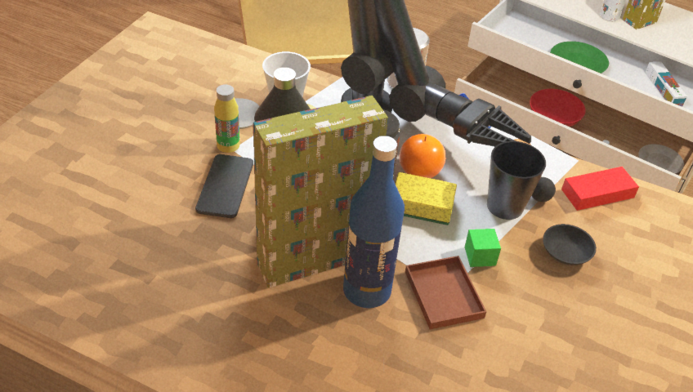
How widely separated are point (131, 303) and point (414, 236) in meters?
0.466

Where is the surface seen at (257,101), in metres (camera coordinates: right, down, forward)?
(-0.175, -0.184, 1.566)

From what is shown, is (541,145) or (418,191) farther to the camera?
(541,145)

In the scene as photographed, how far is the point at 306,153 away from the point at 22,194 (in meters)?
0.568

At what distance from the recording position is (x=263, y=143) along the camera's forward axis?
104.3cm

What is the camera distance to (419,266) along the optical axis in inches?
50.35

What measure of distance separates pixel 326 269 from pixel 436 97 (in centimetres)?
40.0

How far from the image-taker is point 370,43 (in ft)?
4.659

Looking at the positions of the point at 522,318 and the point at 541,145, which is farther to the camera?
the point at 541,145

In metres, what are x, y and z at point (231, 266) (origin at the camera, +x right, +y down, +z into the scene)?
(-0.182, 0.112, 1.269)

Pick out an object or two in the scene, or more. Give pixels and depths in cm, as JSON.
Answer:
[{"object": "bottle", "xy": [226, 120], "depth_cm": 140.3}, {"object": "cup", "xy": [510, 188], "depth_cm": 131.3}, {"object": "phone", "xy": [225, 186], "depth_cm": 138.3}]

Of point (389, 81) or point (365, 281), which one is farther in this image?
point (389, 81)

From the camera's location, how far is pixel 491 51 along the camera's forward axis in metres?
2.621

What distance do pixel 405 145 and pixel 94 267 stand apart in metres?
0.557

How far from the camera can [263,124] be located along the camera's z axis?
1066 millimetres

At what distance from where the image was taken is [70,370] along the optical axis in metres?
0.559

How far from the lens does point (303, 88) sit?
5.069 feet

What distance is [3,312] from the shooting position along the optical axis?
1182 millimetres
